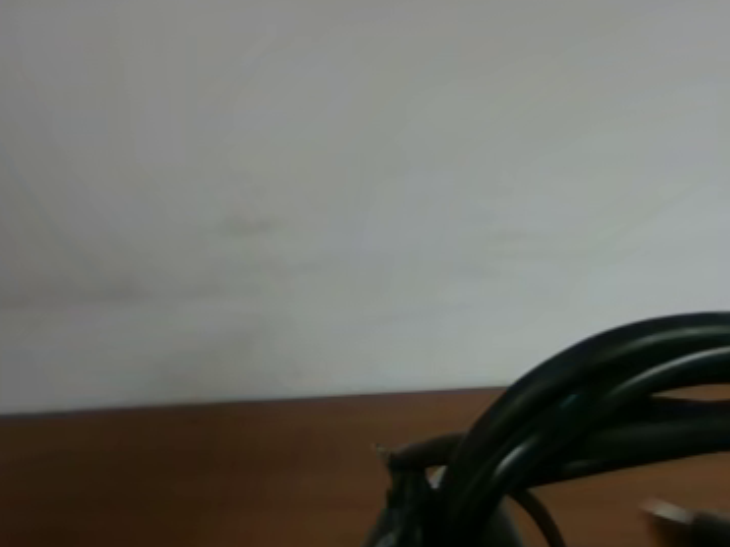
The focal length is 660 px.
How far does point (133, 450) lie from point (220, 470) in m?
0.09

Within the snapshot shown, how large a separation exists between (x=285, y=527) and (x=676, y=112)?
38.5 cm

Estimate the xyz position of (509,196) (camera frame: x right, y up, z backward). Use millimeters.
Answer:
(99, 52, -439)

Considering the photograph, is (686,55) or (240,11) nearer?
(686,55)

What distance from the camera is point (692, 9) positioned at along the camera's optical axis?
351 mm

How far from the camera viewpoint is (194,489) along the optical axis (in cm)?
53.0

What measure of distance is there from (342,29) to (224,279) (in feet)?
0.70

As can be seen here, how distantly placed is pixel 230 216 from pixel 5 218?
16.7cm

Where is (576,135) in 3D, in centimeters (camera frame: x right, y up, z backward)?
(13.5, 8.8, -40.6)

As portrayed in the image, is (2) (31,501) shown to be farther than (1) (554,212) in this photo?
Yes

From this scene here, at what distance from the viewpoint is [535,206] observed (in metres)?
0.44

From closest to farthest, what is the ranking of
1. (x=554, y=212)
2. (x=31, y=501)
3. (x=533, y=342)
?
(x=554, y=212), (x=533, y=342), (x=31, y=501)

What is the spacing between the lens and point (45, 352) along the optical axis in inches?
23.41

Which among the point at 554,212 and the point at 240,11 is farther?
the point at 554,212

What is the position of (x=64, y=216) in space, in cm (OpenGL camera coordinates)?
(-21.3, 4.1, -50.7)

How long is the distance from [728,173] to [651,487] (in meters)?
0.22

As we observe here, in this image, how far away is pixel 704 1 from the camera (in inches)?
13.67

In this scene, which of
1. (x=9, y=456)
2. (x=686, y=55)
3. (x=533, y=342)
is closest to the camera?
(x=686, y=55)

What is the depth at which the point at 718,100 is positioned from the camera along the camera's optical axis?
0.38 metres

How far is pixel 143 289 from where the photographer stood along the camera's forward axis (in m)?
0.54

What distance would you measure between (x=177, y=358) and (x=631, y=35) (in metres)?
0.43

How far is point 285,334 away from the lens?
0.54 metres

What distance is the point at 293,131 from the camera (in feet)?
1.44
